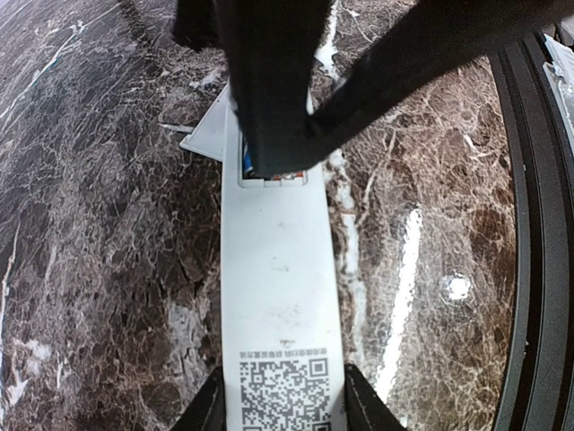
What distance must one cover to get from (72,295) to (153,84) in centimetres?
12.1

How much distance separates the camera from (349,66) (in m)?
0.155

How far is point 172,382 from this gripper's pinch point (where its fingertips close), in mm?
43

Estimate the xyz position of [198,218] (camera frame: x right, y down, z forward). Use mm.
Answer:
(-33, 1, 122)

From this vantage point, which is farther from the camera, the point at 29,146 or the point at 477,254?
the point at 29,146

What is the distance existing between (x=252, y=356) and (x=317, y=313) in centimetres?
2.3

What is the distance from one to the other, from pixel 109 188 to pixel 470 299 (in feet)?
0.544

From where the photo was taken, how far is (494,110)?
0.142m

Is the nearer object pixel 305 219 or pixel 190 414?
pixel 190 414

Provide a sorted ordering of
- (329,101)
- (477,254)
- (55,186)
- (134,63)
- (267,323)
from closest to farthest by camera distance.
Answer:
(329,101) → (267,323) → (477,254) → (55,186) → (134,63)

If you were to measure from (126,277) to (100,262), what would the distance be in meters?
0.016

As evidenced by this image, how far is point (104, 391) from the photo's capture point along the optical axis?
95 mm

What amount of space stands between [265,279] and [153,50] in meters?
0.170

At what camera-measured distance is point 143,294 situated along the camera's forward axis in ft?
0.363

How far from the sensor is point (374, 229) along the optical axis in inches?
4.64

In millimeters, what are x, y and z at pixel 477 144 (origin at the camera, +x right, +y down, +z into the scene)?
(102, -37, 133)

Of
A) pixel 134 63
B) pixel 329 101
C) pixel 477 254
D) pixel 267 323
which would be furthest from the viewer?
pixel 134 63

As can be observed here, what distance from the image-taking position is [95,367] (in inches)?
3.88

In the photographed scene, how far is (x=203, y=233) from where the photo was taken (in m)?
0.120

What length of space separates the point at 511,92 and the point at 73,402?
0.954 ft

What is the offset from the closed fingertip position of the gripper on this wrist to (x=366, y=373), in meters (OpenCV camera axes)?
(0.028, 0.002, 0.004)

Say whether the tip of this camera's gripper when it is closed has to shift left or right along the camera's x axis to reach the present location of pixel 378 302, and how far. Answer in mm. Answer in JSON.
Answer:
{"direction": "right", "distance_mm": 34}

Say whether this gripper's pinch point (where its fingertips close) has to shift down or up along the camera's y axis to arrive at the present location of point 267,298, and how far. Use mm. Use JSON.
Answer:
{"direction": "up", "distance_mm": 30}

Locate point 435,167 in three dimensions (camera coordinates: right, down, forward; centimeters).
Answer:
(7.2, -2.3, 12.8)

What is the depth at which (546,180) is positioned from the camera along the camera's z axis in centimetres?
12.4

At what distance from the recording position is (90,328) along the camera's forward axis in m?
0.105
